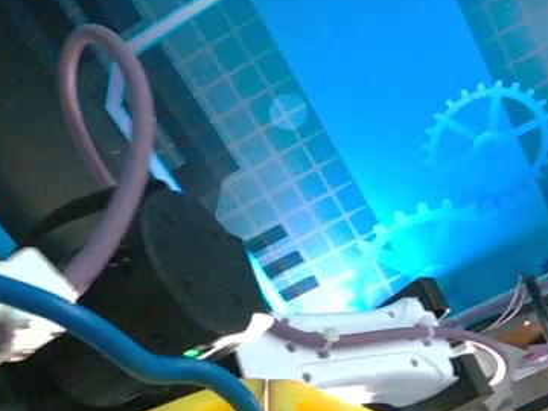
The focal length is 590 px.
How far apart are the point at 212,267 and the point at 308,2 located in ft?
1.608

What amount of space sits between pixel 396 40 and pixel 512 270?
0.346 meters

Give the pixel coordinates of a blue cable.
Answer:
(148, 361)

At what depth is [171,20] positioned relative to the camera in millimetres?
643

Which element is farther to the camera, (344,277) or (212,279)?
(344,277)

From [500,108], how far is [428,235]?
178 mm

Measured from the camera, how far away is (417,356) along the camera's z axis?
38.8 cm

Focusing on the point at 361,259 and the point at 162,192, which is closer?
the point at 162,192

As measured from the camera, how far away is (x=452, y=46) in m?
0.660

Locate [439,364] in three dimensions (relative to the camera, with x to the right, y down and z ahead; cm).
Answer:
(10.9, 10.5, 39.5)

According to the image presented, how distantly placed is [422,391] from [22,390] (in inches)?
11.01

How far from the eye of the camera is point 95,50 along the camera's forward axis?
2.151ft

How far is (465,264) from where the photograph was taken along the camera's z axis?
2.566ft

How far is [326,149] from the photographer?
710 mm

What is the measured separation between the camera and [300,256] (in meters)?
0.770

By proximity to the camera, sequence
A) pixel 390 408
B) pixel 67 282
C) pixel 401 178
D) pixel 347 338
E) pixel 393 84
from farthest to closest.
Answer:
pixel 401 178 > pixel 393 84 > pixel 390 408 > pixel 347 338 > pixel 67 282

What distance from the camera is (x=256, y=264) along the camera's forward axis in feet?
2.534

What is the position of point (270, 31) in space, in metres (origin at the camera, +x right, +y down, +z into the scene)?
(-0.005, -0.192, 0.650)
